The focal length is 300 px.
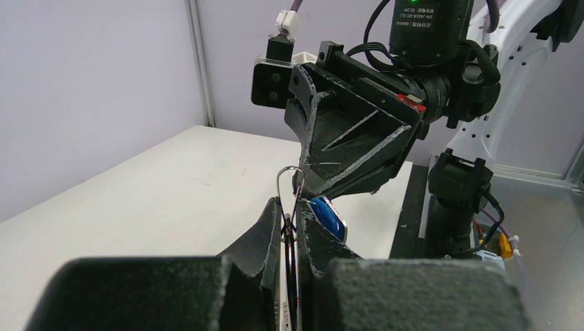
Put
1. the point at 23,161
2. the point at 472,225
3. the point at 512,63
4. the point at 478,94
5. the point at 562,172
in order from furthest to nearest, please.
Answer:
the point at 562,172
the point at 23,161
the point at 472,225
the point at 512,63
the point at 478,94

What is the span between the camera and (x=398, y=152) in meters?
0.19

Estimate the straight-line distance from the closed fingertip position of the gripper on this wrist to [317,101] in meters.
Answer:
0.08

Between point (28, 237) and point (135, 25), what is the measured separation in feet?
1.73

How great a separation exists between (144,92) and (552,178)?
103.5 cm

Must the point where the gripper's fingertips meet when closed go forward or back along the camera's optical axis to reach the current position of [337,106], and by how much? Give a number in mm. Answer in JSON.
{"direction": "forward", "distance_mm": 62}

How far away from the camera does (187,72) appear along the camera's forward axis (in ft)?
3.02

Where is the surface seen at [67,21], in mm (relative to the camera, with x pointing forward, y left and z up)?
(603, 468, 298)

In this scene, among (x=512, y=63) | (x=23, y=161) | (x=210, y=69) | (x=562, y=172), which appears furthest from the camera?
(x=210, y=69)

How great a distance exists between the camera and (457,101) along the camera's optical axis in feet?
0.93

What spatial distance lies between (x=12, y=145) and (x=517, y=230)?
3.153ft

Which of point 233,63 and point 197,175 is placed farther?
point 233,63

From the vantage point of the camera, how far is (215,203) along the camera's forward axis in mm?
620

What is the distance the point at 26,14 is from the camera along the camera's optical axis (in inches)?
21.43

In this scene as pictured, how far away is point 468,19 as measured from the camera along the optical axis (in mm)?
261

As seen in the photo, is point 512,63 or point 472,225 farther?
point 472,225

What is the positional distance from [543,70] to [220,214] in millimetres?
724

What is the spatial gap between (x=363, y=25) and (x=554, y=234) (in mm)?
578

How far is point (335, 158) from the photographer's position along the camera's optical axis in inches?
6.70

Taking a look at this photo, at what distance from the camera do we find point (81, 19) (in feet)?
2.05

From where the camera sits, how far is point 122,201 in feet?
2.08

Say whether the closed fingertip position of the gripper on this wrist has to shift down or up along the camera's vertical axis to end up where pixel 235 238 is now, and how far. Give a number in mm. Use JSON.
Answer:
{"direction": "down", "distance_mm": 106}

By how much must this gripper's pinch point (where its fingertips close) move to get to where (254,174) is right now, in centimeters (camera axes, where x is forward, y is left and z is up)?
(57.5, 9.8, 0.3)

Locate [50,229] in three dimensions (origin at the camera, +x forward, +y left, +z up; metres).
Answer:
(0.557, 0.463, -0.117)

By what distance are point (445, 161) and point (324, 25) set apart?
0.47 metres

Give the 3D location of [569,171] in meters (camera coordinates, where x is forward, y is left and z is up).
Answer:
(0.666, -0.620, -0.008)

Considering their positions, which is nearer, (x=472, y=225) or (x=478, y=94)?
(x=478, y=94)
